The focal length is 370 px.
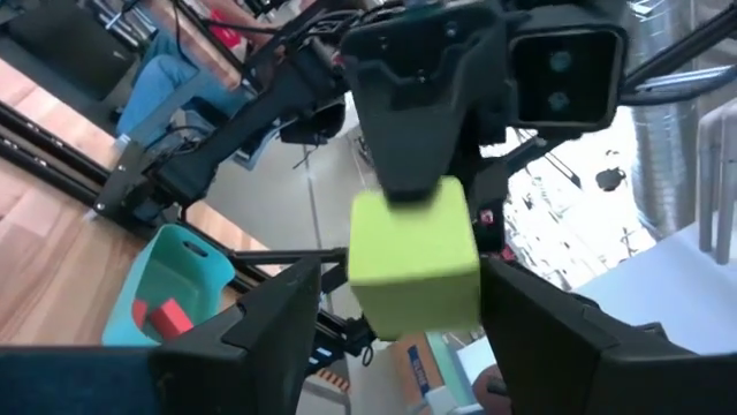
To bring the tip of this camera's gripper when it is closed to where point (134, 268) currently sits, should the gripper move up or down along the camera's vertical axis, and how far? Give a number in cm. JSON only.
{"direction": "down", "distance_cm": 6.1}

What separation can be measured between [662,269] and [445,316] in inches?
164.08

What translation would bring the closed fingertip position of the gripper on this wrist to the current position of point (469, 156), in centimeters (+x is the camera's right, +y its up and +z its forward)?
(3.2, 4.2, 5.0)

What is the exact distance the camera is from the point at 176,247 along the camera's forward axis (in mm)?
600

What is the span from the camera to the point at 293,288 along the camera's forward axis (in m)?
0.08

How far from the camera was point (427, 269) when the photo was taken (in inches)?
3.39

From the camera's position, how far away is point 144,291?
554mm

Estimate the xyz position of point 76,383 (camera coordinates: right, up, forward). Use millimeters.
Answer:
(-27, -16, 34)

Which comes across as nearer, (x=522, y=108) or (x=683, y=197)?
(x=522, y=108)

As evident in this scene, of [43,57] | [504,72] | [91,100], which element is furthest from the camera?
[91,100]

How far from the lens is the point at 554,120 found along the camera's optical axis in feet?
0.57

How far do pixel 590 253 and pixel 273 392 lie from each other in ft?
14.04

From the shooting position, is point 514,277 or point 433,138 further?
point 433,138

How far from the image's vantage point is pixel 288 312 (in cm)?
7.5

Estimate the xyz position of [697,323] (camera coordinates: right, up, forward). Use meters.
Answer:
(2.670, -0.920, 3.019)

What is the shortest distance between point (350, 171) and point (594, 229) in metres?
2.92

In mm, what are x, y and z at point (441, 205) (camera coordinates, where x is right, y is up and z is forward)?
(18, 1, 97)

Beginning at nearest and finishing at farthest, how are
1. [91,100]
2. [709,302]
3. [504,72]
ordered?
[504,72], [91,100], [709,302]

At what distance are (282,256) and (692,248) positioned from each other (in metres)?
3.99

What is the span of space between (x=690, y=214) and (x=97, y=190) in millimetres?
4316

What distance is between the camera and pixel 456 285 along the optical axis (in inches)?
3.50

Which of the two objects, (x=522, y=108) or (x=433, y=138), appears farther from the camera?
(x=522, y=108)

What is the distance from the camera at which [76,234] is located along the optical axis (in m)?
0.52

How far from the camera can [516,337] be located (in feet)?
0.27

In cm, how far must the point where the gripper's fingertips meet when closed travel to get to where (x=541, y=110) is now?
11.2

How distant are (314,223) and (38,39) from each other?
2341mm

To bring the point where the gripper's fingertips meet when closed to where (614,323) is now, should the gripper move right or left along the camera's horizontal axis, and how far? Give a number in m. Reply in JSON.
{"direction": "right", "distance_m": 0.035}
